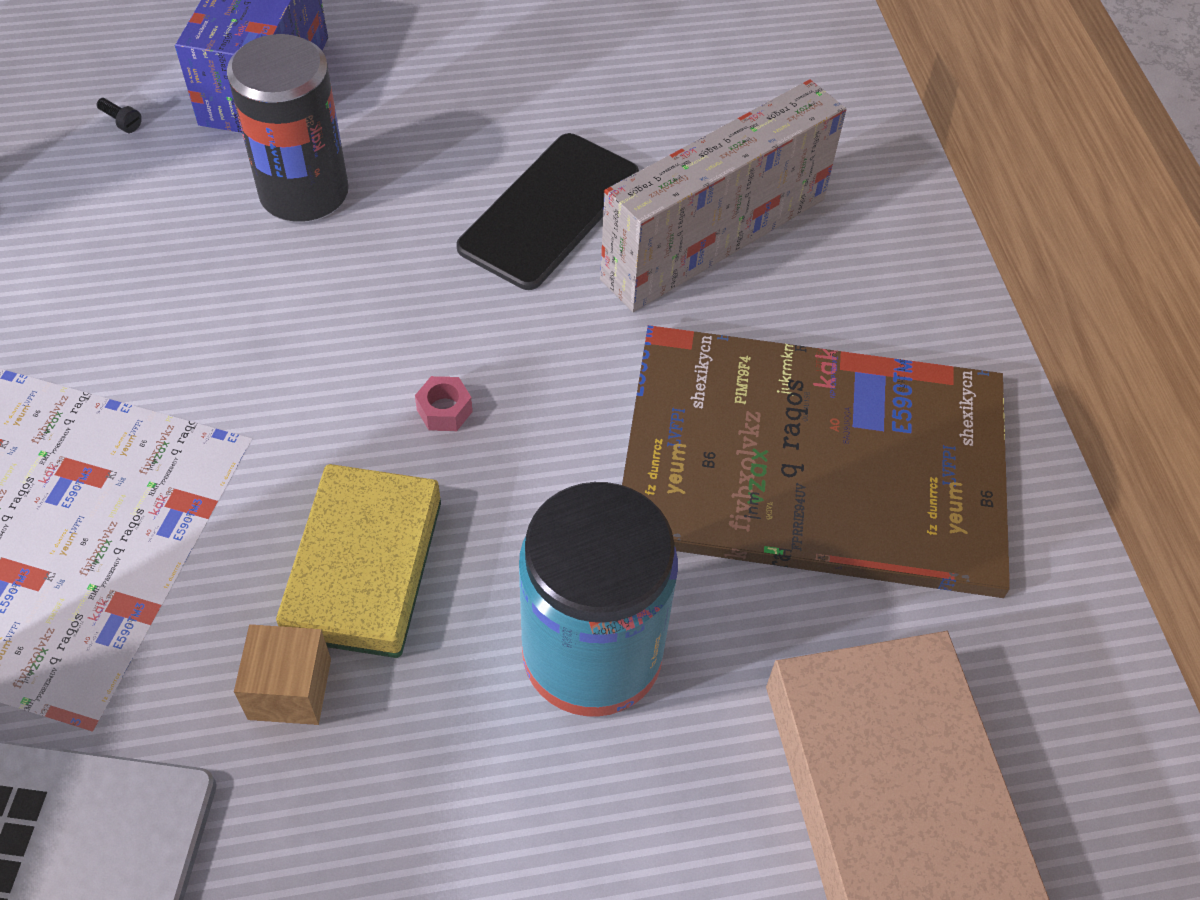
Q: Farther one, the book at (824, 460) or the jar at (596, 597)?
A: the book
Q: What's the distance to the sponge at (362, 559) from the camera position (cm)?
A: Depth: 77.7cm.
Q: Quick one: depth of the nut at (443, 391) (cm)?
A: I'd estimate 86.9cm.
Q: Depth reading at the surface at (845, 302) (cm)?
A: Its depth is about 93.4cm.
Q: Q: distance between the book at (824, 460) and the surface at (223, 81) (cm)?
A: I'd say 52.0cm.
Q: What distance separates the surface at (628, 166) from the camera (cm)?
A: It's 99.0cm away.
Q: From where this photo was taken, how far away is the surface at (122, 657) (cm)?
A: The depth is 76.5cm.
